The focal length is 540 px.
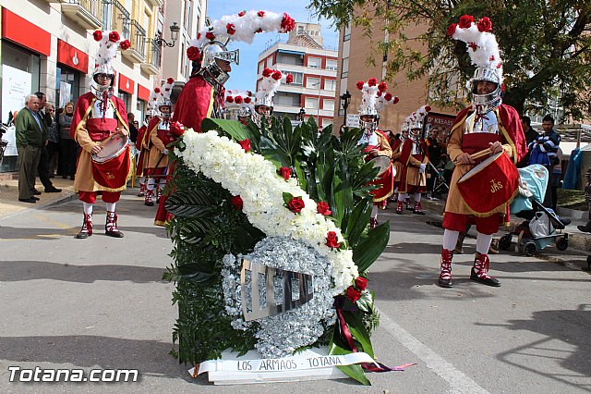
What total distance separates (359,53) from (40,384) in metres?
47.1

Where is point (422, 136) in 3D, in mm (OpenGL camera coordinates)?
(3501, 1668, -14906)

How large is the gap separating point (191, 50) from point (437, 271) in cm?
415

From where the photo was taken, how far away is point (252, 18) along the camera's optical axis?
17.2ft

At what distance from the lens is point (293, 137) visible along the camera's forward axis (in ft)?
12.2

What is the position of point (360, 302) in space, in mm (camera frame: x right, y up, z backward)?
(444, -721, -3688)

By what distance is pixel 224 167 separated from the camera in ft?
11.0

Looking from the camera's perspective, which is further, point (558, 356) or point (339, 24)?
point (339, 24)

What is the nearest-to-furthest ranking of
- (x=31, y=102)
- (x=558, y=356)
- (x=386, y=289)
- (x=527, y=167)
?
(x=558, y=356), (x=386, y=289), (x=527, y=167), (x=31, y=102)

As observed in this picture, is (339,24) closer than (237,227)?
No

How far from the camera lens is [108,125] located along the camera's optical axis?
7.66 meters

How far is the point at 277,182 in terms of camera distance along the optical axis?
3.44m

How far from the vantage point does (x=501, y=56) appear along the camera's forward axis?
1299 cm

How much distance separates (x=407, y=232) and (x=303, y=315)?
24.4 feet

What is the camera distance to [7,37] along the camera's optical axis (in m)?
12.7

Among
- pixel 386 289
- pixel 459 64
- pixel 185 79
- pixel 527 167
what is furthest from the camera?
pixel 185 79

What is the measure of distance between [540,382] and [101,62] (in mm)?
6794

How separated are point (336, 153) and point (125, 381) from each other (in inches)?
80.0

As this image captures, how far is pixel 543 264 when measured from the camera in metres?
8.01

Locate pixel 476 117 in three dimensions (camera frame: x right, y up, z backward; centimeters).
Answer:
(207, 90, -618)

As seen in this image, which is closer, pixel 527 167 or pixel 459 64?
pixel 527 167

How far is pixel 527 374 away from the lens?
3762 mm

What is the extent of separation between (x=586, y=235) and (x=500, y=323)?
6015mm
